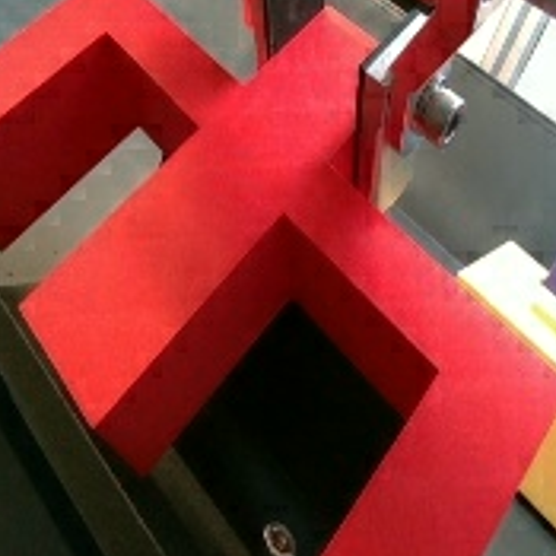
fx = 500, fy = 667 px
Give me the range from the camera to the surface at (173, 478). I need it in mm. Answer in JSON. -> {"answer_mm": 137}
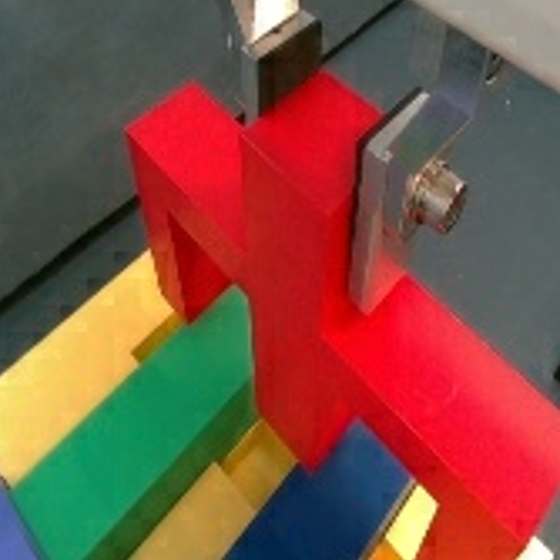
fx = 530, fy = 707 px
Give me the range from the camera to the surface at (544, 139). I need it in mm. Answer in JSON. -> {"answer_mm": 450}
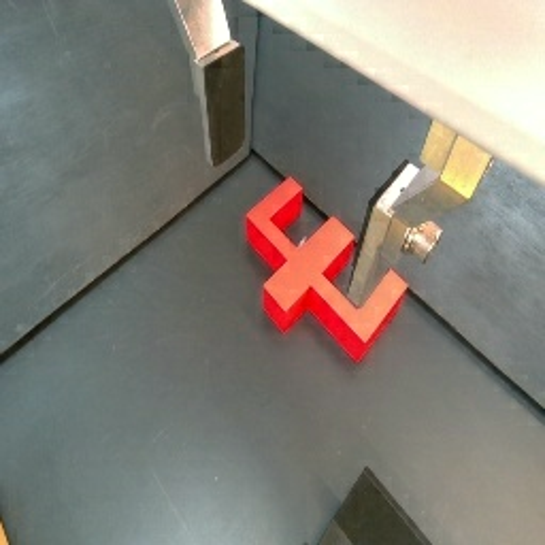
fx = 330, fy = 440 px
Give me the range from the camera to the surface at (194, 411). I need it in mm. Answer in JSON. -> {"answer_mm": 287}
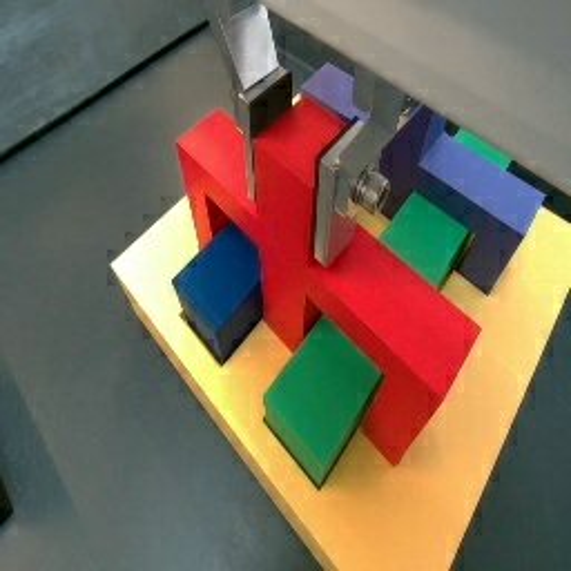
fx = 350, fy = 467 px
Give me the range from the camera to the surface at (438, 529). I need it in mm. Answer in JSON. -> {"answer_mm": 161}
